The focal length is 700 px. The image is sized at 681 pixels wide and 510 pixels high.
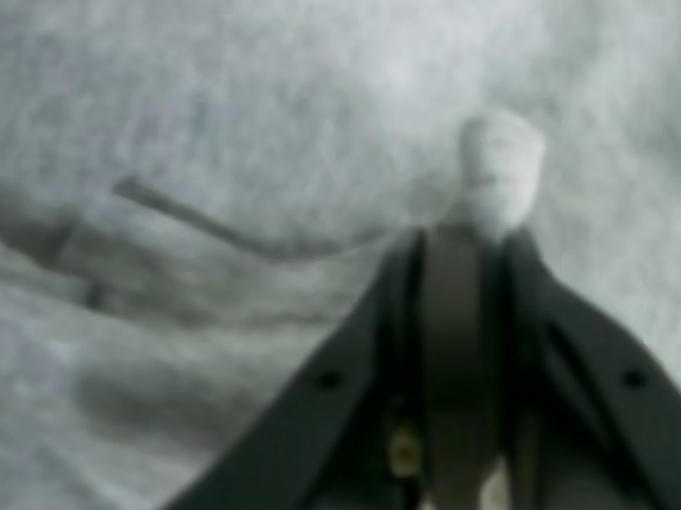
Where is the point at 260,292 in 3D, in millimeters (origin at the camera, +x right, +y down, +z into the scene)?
(-18, 10, 179)

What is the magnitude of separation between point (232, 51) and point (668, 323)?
13.0 centimetres

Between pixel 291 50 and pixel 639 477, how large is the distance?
0.492ft

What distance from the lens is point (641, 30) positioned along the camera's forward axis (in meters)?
0.177

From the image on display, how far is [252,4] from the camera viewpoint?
7.52 inches

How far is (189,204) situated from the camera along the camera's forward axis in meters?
0.187

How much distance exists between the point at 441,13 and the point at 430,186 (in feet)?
0.147

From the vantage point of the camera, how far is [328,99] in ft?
0.610

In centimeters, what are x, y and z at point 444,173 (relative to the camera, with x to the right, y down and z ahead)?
(2.7, -2.1, 18.0)

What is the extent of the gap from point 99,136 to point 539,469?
14.3 centimetres

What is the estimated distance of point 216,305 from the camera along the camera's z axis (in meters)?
0.180

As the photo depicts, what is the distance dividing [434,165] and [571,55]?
4.6 cm

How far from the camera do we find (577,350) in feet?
0.276

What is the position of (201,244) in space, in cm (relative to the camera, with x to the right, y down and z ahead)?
(-3.3, -0.2, 18.5)

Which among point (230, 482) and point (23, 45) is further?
point (23, 45)

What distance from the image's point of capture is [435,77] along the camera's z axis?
18.3 centimetres

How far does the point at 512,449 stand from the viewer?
96 millimetres

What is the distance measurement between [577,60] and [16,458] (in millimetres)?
159

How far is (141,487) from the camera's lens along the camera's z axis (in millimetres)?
154
